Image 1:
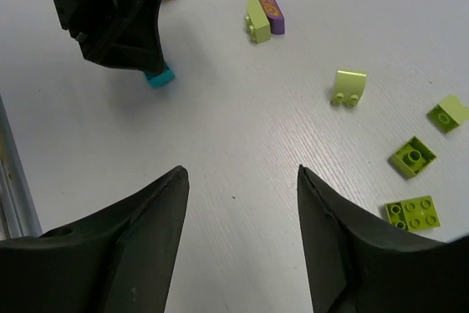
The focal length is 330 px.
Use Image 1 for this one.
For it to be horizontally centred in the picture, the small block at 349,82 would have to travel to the left.
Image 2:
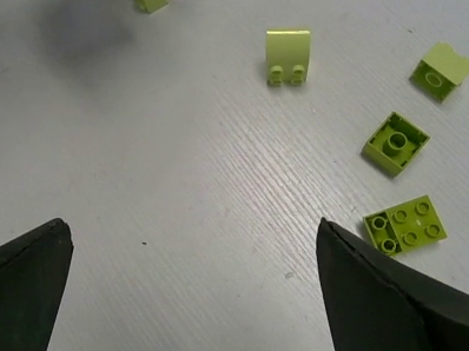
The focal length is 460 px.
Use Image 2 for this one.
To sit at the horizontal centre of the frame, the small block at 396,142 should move left.
